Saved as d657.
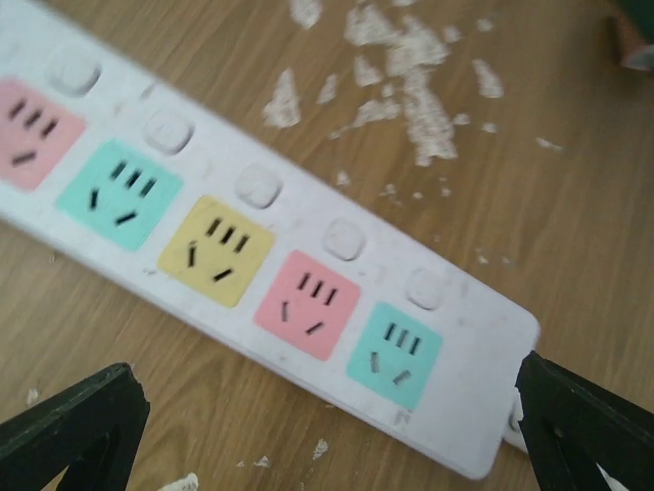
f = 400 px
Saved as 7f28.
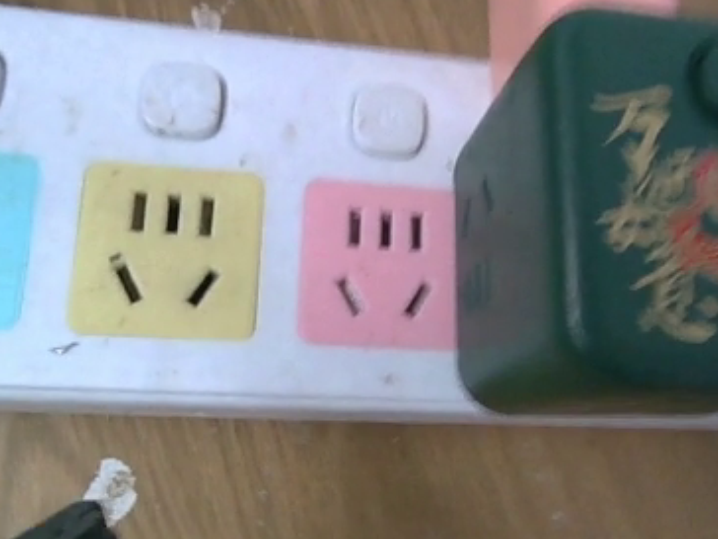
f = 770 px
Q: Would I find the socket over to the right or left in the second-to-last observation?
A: left
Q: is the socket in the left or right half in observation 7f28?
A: left
